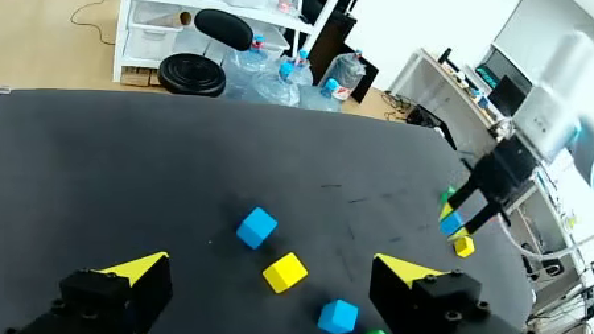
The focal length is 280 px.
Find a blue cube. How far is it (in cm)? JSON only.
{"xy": [259, 223], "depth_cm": 29.3}
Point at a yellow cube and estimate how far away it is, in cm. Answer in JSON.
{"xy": [285, 272], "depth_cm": 26.7}
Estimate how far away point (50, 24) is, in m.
1.503
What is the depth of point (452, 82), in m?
2.118
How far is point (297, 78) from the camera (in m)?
1.461
